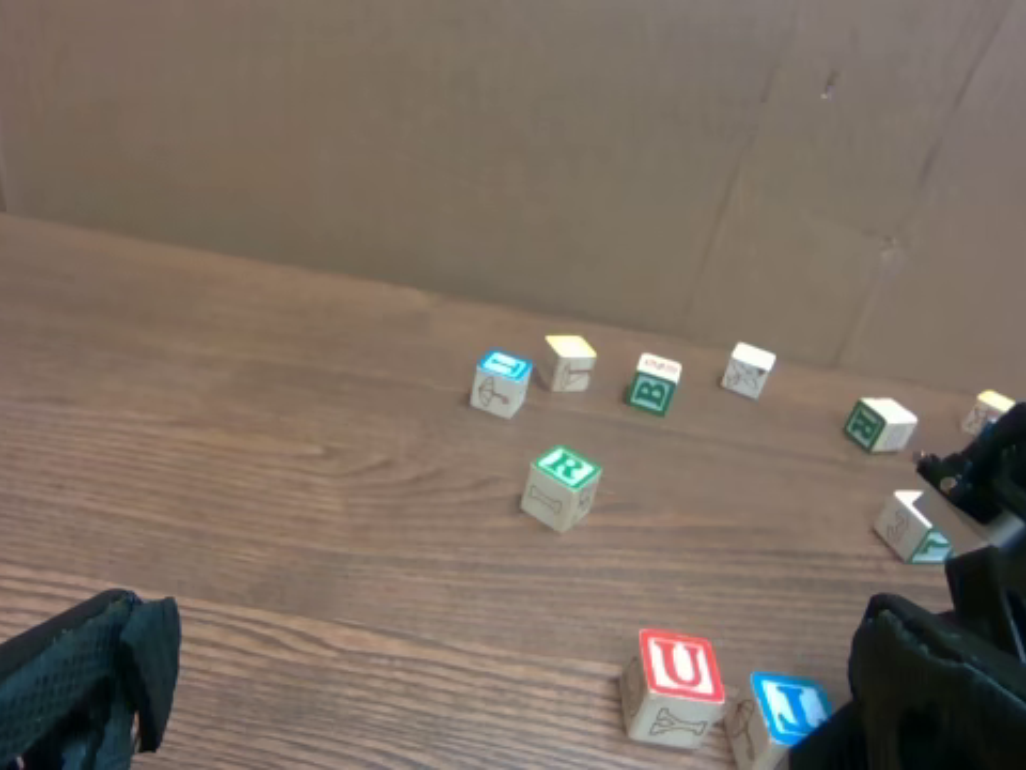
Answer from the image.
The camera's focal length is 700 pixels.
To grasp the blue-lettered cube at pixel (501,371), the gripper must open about three centimetres.
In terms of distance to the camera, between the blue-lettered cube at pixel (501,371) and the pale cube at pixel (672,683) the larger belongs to the blue-lettered cube.
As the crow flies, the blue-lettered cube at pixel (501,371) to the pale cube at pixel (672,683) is twenty-three centimetres.
